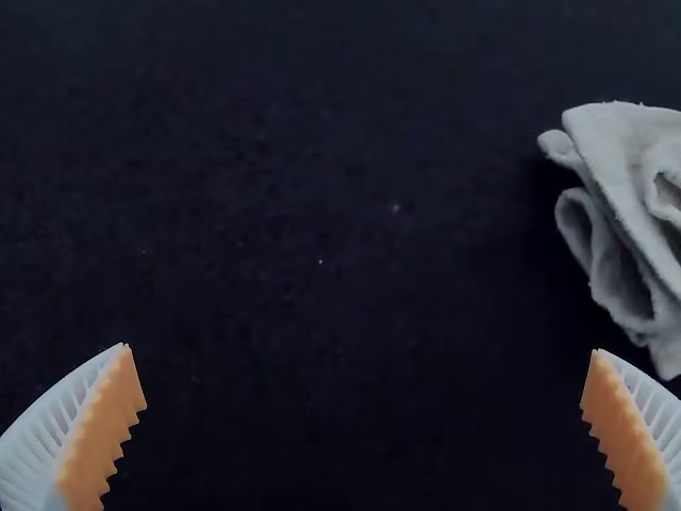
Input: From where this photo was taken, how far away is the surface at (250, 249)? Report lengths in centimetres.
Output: 18.7 cm
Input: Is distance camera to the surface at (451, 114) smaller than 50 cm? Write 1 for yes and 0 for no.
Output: 1
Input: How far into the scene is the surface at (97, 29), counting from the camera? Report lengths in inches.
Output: 8.5 in
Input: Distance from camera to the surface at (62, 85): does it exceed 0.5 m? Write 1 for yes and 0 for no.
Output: 0
